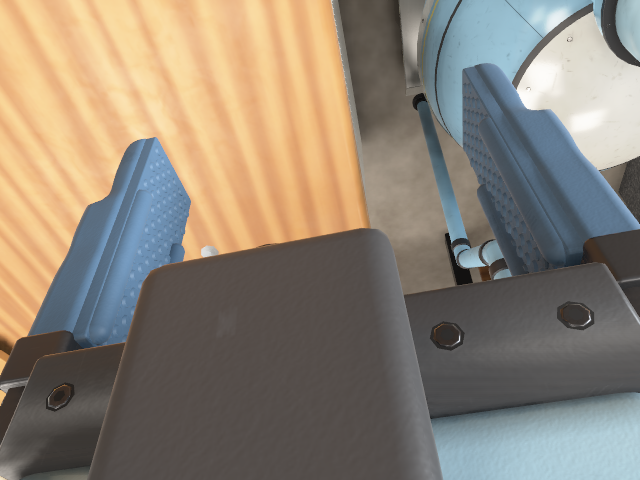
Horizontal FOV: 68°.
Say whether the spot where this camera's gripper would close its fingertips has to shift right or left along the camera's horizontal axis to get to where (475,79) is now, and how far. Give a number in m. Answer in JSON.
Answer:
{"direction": "right", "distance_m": 0.046}

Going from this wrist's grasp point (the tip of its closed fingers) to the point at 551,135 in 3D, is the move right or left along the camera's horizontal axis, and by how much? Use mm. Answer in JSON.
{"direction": "right", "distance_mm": 55}

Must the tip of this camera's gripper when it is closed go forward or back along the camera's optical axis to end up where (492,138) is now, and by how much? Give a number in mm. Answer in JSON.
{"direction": "back", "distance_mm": 40}

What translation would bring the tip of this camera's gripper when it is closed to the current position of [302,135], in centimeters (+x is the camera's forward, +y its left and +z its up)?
(41.1, 1.9, 9.2)

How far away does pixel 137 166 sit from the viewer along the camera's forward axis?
0.140 metres

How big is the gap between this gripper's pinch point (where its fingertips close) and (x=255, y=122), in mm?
419

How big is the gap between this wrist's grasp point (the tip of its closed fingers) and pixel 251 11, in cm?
37.0

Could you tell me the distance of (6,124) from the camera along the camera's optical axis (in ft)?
1.835

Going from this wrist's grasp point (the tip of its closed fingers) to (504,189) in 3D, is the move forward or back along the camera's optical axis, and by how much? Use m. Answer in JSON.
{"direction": "back", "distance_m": 0.038}

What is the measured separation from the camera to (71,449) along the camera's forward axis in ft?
0.226

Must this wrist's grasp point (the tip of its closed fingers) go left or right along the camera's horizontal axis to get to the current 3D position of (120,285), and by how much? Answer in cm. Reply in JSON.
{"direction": "left", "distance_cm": 4.4}

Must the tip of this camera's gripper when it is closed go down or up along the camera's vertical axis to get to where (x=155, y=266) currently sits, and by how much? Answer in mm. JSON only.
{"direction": "down", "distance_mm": 40}

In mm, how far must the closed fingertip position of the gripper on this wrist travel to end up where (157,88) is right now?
431

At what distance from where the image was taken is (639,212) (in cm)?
168.0

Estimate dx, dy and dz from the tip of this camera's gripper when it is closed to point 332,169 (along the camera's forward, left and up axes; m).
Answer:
(0.446, -0.018, 0.057)

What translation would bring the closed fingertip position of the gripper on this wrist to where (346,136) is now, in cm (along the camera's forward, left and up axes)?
(41.3, -3.4, 9.1)

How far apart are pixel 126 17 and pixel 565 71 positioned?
59.7cm

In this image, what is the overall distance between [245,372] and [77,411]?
0.043 m

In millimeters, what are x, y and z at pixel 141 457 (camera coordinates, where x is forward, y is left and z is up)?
(42, 16, -19)

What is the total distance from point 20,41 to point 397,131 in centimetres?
129.4
